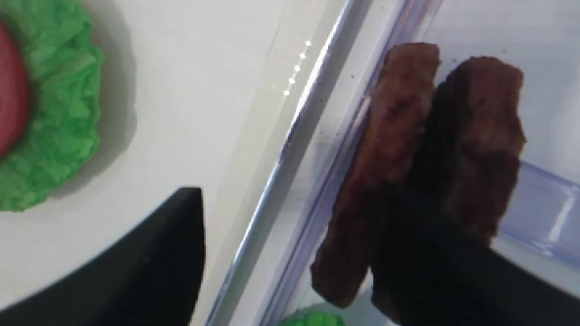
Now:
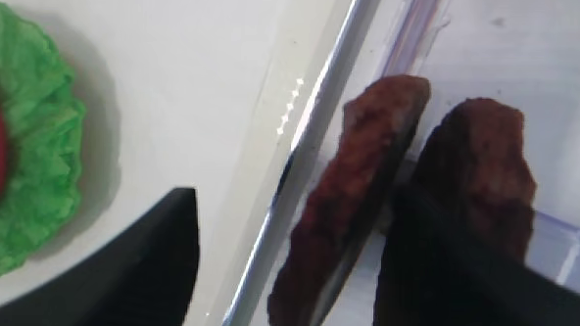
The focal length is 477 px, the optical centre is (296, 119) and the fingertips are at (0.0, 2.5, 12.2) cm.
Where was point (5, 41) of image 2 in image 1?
out of view
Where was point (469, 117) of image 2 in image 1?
[471, 75]
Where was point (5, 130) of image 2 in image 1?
[26, 74]
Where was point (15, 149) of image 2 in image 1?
[36, 92]
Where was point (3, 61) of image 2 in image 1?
[22, 6]
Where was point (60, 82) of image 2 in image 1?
[79, 29]
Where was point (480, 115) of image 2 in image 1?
[481, 73]
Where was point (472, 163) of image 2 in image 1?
[468, 118]
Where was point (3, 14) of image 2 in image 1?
out of view
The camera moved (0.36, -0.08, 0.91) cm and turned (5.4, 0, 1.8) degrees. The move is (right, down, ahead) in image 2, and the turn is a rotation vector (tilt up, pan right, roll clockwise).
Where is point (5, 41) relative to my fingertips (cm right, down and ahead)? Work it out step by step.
Match in image 1: out of view, so can't triangulate
Depth by eye: about 19.7 cm
Right of the camera = (x - centre x) * depth / focal length = (5 - 296) * 19.7 / 477 = -12.0 cm
Down from the camera = (y - centre y) * depth / focal length = (41 - 119) * 19.7 / 477 = -3.2 cm
Offset = (right, down, depth) - fingertips = (-12.0, -3.2, 19.7) - (0.0, 2.5, 12.2) = (-12.0, -5.7, 7.5) cm
Would the fingertips close on that exact spot? no
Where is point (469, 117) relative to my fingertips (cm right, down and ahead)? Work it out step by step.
Match in image 1: (471, 75)
Lens distortion: small
With the camera's turn undone = (471, 75) rotated by (-5.4, 0, -1.8) degrees = (469, 115)
Disparity in y = 115 - 117 = -2 px, too small to triangulate
Depth by eye: about 13.0 cm
Right of the camera = (x - centre x) * depth / focal length = (469 - 296) * 13.0 / 477 = 4.7 cm
Down from the camera = (y - centre y) * depth / focal length = (117 - 119) * 13.0 / 477 = -0.1 cm
Offset = (right, down, depth) - fingertips = (4.7, -0.1, 13.0) - (0.0, 2.5, 12.2) = (4.7, -2.6, 0.8) cm
Would the fingertips close on that exact spot? no
